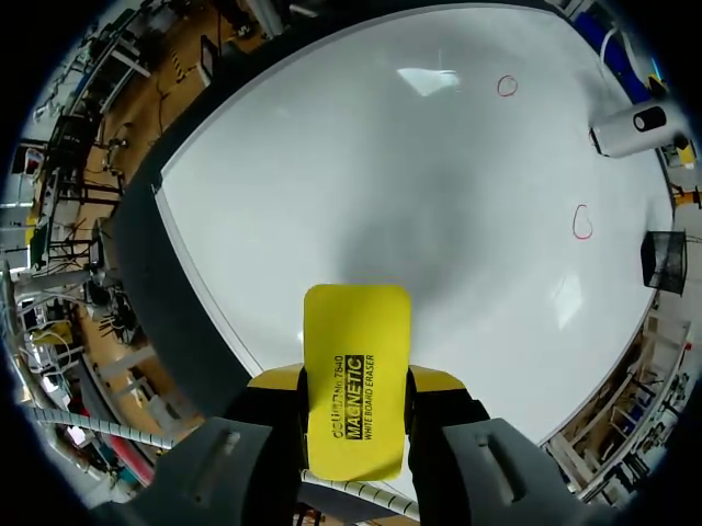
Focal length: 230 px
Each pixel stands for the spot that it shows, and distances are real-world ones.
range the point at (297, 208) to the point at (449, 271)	5.0 inches.
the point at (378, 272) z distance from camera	6.8 inches.
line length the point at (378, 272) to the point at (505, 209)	4.7 inches.
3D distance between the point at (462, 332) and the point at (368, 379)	4.6 inches.
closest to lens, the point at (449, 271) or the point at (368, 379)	The point at (368, 379).
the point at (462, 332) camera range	6.7 inches.
